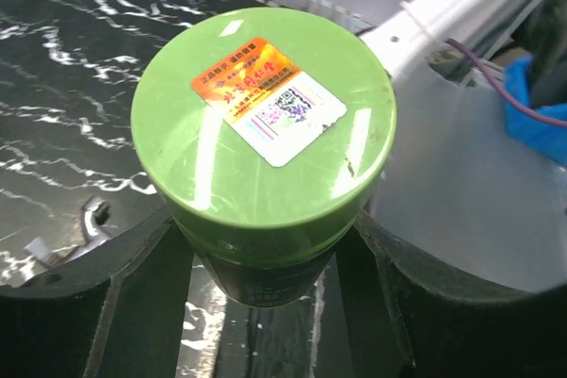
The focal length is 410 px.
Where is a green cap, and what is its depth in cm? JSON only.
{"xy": [265, 213], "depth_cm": 6.5}
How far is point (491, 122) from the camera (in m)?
0.74
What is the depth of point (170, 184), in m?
0.07
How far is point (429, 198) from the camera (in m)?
0.59
